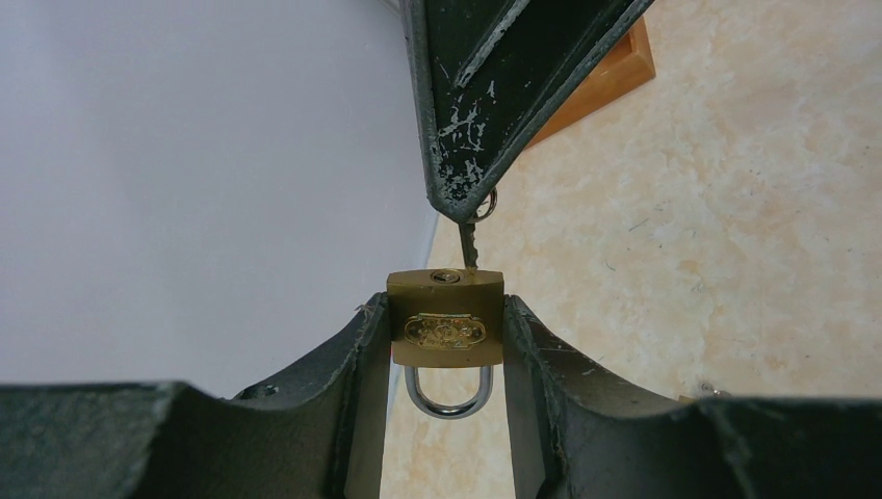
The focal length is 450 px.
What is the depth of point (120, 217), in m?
0.52
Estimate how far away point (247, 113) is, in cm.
63.2
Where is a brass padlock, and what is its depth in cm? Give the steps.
Location: (445, 300)
Edges: (445, 269), (445, 367)
Size in pixels = 367 - 269 = 98 px
True size: about 3.1 cm
Distance from the camera = focal length * true size / size in pixels = 450 * 3.1 / 98 = 14.2 cm
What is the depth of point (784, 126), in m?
0.42
